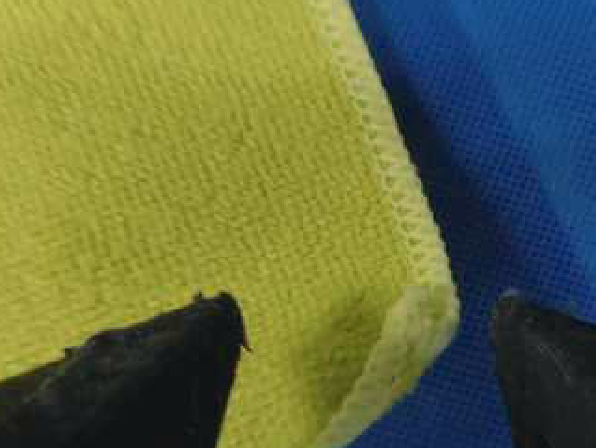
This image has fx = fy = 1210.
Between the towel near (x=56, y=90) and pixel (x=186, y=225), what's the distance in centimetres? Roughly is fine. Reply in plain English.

A straight line from the towel near (x=56, y=90) to pixel (x=186, y=225) would be 3 centimetres long.

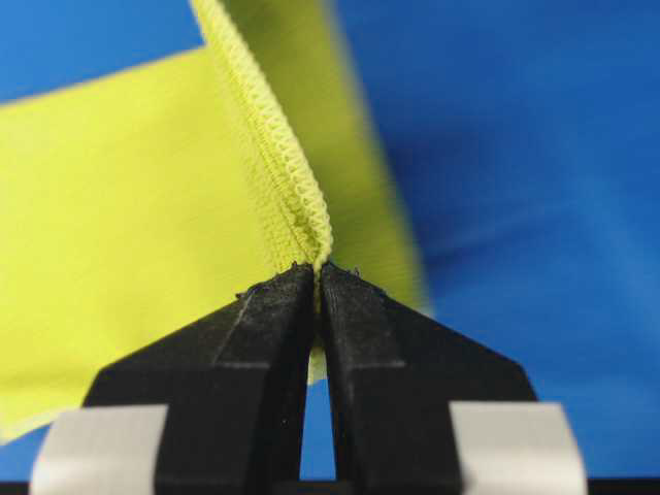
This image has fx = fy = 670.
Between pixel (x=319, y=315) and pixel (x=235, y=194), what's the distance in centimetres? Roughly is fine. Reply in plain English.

A straight line from pixel (x=319, y=315) to pixel (x=235, y=194) would be 12 centimetres long.

